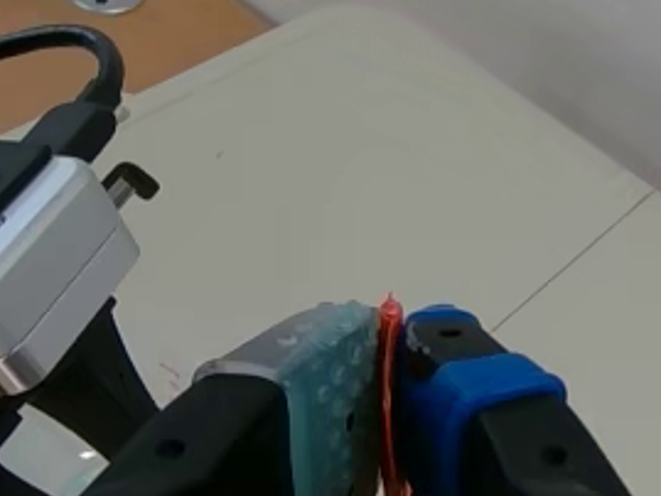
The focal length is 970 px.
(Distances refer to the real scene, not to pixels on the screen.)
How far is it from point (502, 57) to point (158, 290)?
0.434m

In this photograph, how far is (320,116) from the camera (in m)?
0.641

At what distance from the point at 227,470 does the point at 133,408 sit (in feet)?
0.629

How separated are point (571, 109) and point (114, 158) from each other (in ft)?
1.326

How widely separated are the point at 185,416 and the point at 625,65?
0.723 m

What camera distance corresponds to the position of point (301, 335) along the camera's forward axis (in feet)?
0.378

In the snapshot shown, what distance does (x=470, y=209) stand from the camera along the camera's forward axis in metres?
0.599

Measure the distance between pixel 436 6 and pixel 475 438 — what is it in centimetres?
81.5

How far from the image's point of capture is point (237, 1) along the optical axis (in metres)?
1.067

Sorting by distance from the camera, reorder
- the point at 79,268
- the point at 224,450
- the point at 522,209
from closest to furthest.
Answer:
the point at 224,450 → the point at 79,268 → the point at 522,209

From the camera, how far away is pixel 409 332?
118mm

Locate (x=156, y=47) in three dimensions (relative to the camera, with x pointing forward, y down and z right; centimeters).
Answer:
(100.5, -19.6, -16.8)

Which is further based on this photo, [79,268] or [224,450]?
[79,268]

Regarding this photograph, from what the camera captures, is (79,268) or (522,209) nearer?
(79,268)

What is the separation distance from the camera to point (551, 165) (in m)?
0.630

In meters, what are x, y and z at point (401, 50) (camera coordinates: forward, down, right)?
(0.693, -0.139, 0.052)

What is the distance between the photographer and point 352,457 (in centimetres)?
11.9

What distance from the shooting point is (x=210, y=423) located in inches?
3.75

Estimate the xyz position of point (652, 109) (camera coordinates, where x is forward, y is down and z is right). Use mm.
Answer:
(757, -113, 259)

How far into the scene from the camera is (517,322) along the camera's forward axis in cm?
54.3

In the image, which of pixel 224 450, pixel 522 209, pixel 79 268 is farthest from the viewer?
pixel 522 209

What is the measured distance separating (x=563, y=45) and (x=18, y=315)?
0.679 m

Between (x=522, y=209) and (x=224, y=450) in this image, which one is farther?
(x=522, y=209)
